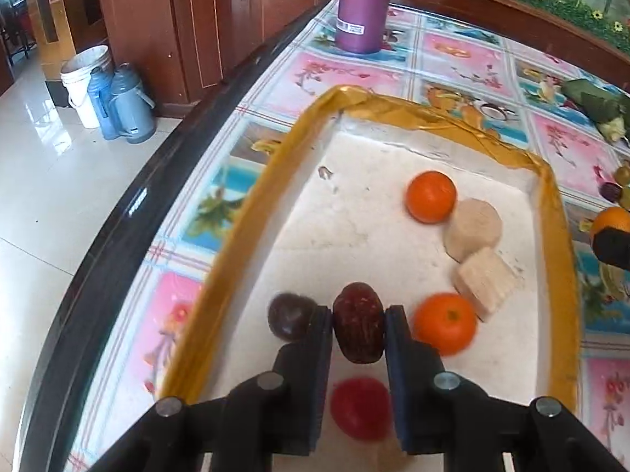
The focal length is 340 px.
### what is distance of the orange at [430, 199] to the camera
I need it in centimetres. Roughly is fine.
21 centimetres

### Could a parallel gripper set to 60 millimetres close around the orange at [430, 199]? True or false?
true

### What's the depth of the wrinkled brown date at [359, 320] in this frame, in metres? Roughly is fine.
0.11 metres

